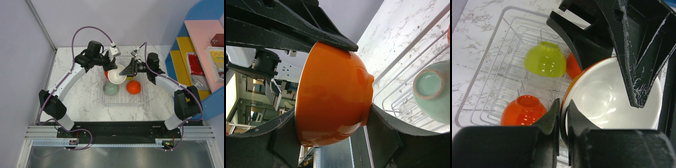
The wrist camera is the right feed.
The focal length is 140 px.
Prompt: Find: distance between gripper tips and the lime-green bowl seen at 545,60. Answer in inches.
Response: 7.2

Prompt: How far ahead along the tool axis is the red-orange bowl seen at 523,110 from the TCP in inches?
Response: 2.4

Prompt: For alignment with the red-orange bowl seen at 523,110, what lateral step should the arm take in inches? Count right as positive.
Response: -3.5

